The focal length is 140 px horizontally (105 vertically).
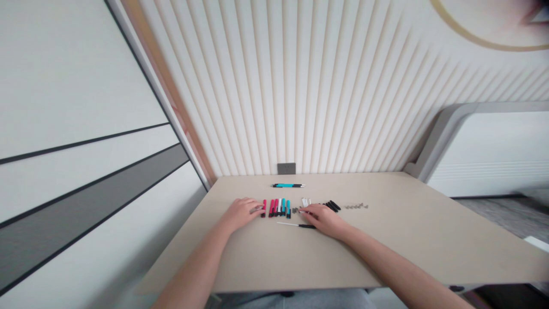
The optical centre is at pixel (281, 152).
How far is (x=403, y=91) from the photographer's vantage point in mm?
475

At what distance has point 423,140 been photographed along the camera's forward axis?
61.5 cm

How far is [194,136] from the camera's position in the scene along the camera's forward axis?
549mm

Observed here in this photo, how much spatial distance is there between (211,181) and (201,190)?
6.8 cm

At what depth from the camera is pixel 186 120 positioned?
0.505 metres

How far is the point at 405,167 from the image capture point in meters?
0.696

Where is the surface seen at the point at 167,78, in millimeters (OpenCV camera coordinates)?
(-347, -299, 415)

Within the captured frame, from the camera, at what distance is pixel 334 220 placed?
1.168ft

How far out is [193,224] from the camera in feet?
1.414

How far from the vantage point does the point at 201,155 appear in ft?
1.992

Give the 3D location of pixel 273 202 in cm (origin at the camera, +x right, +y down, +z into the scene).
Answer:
(-2.7, 24.2, 49.3)

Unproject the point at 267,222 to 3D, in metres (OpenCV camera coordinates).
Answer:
(-0.044, 0.283, 0.414)

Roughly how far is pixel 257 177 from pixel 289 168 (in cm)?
17.7

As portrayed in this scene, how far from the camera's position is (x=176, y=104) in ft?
1.522

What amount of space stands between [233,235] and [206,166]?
41.2 cm

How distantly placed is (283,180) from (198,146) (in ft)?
1.382
